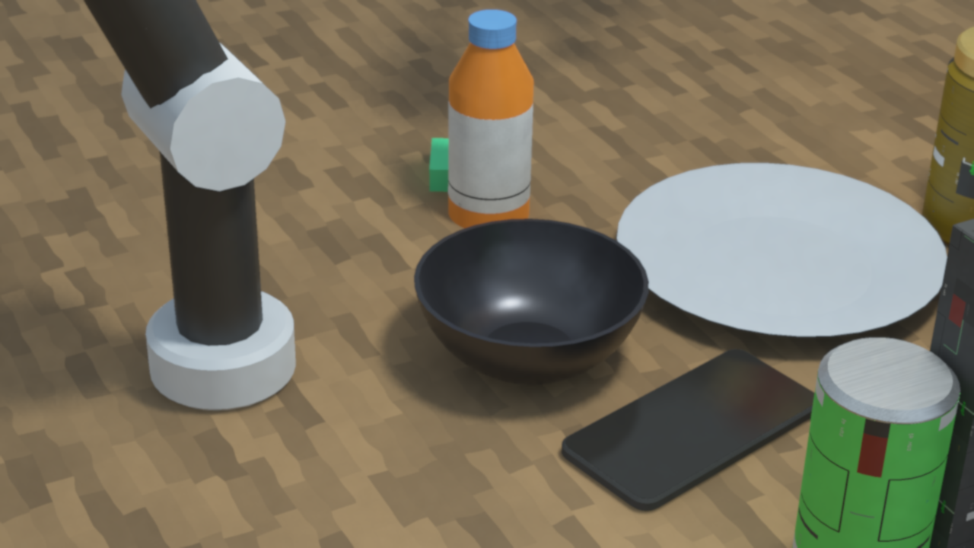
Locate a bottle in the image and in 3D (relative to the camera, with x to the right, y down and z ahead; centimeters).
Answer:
(490,125), at (0.2, -9.5, 112.0)

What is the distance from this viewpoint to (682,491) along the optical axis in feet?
3.080

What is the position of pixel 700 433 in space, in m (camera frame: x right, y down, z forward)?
(0.118, 0.088, 0.973)

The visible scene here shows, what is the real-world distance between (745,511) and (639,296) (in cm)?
15.3

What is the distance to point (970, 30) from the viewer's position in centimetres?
112.1

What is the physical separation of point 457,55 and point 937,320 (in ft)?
2.060

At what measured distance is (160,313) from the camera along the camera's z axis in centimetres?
101.6

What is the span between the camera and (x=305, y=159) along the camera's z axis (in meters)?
1.244

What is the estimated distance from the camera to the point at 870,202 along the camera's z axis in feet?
3.850

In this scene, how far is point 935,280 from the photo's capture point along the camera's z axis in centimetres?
108.8

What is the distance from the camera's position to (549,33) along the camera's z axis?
1.425m

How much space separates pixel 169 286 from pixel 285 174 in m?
0.155

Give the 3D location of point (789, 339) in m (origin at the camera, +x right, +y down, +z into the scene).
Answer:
(0.183, 0.040, 1.065)

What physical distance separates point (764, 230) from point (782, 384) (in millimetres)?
179

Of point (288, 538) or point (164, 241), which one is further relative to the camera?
point (164, 241)

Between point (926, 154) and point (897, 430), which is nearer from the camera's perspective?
point (897, 430)

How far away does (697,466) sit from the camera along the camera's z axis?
94.8 centimetres

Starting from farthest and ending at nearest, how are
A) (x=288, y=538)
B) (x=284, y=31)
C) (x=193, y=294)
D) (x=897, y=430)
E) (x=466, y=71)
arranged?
(x=284, y=31)
(x=466, y=71)
(x=193, y=294)
(x=288, y=538)
(x=897, y=430)

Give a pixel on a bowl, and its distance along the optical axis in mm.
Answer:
(530, 297), 1079 mm
